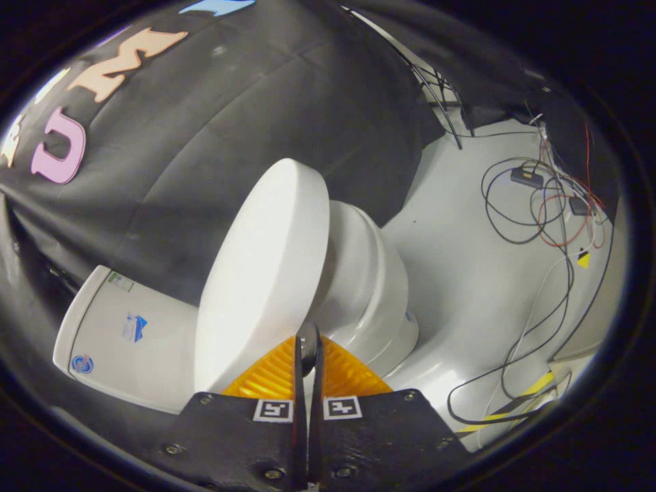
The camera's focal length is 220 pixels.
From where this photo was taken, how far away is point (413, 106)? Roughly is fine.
Approximately 63 centimetres
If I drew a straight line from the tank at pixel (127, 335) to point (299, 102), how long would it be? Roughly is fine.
Approximately 76 centimetres
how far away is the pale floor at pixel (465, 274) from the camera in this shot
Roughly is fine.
Approximately 43 centimetres
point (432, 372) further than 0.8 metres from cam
No
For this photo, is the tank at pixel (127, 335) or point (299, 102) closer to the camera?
The tank at pixel (127, 335)
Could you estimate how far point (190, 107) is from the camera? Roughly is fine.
Approximately 41 centimetres
